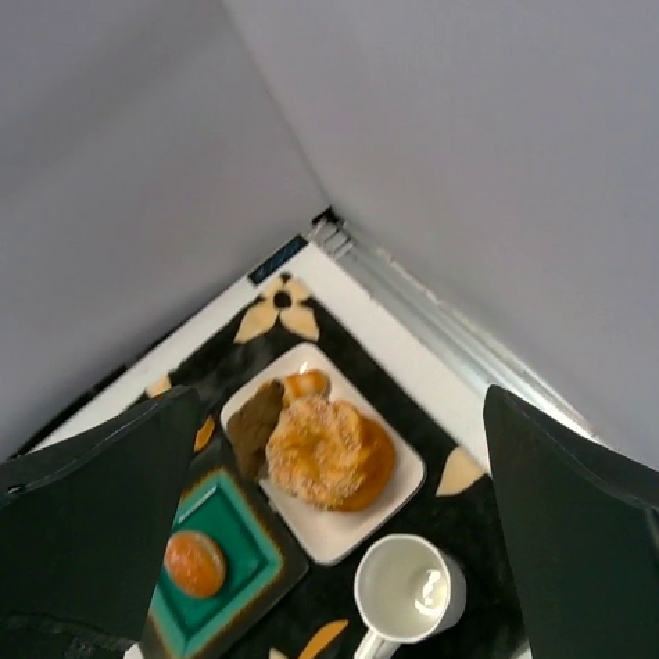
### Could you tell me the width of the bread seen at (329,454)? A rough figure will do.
I'd estimate 5 in.

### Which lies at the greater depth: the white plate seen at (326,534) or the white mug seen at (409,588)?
The white plate, I'd say.

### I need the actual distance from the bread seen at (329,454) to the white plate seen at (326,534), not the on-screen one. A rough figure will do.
That's roughly 4 in.

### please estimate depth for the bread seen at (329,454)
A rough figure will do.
The camera is 22 in from the bread seen at (329,454).

